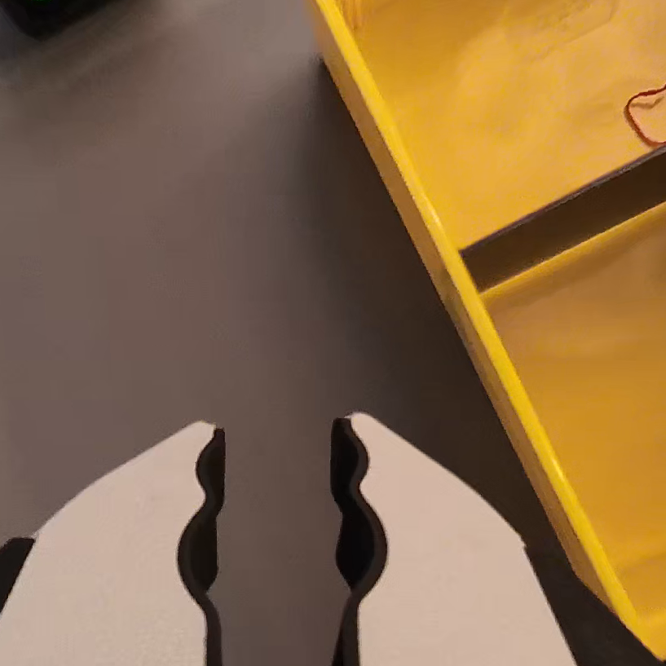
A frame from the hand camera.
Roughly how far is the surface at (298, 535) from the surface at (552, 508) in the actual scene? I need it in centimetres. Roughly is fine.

11 centimeters.

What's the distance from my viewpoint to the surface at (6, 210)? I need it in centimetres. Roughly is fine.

32 centimeters.

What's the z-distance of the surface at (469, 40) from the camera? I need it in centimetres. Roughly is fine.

32 centimeters.

